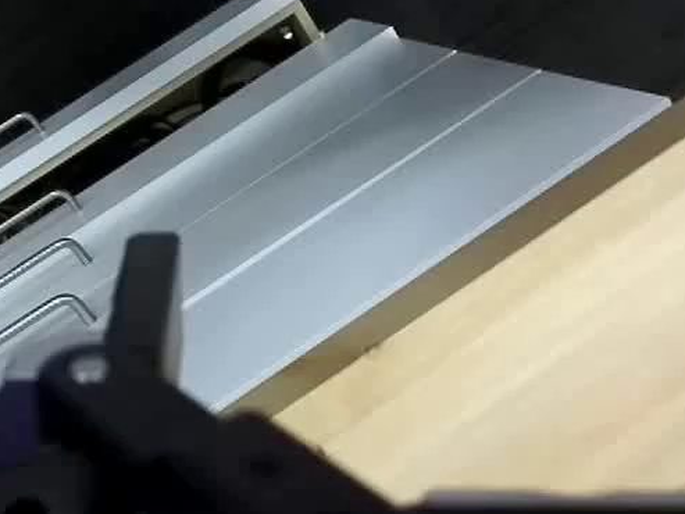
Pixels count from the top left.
distance from camera to pixel (x=587, y=211)? A rough figure will do. Reply in plain English. Answer: Maybe 46 cm.
Give the 3D distance separating the pale wooden tabletop located at (x=621, y=332) and pixel (x=587, y=211). A rough figure will do. Reply in plain English. Answer: It comes to 6 cm.
Tell me whether pixel (x=386, y=156) is closer to the camera than the pale wooden tabletop located at (x=621, y=332). Reply YES or NO. Answer: NO
Depth check: which is nearer the camera, pixel (x=632, y=321) or pixel (x=131, y=343)? Reply in plain English. Answer: pixel (x=131, y=343)
Distance, pixel (x=131, y=343) to pixel (x=632, y=321)? A rough figure will do. Reply in plain English. Answer: My estimate is 40 cm.
Depth to pixel (x=143, y=45), please. A rough figure will do. Reply in plain English. Answer: Estimated at 126 cm.
please estimate depth for pixel (x=270, y=2)
A rough figure will do. Reply in plain English. Answer: It's about 103 cm away.
how far between pixel (x=270, y=2) and pixel (x=248, y=157)
A rough figure will do. Reply in plain English. Answer: It comes to 27 cm.
